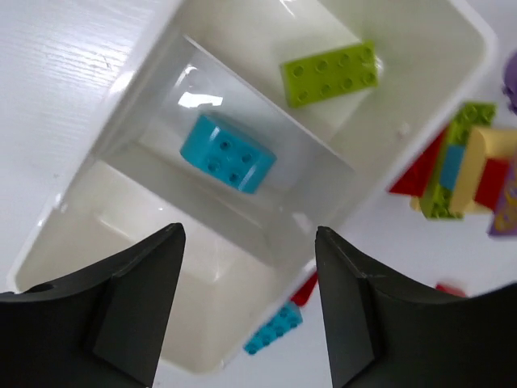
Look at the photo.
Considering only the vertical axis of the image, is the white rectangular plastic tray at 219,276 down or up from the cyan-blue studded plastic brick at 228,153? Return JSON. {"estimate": "down"}
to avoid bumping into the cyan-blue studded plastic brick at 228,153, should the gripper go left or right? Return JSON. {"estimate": "right"}
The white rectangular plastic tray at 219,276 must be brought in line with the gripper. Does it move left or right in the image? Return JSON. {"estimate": "right"}
